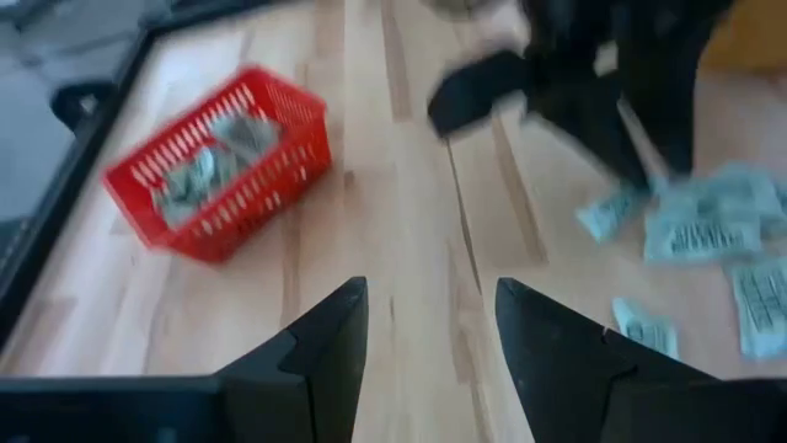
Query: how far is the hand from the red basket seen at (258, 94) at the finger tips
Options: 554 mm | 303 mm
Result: 303 mm
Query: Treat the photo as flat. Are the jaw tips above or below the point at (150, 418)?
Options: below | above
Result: above
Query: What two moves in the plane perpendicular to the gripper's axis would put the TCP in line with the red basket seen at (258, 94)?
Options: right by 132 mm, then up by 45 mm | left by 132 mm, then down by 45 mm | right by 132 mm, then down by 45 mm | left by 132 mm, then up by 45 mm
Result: left by 132 mm, then up by 45 mm
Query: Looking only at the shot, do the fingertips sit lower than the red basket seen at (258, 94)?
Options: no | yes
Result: yes
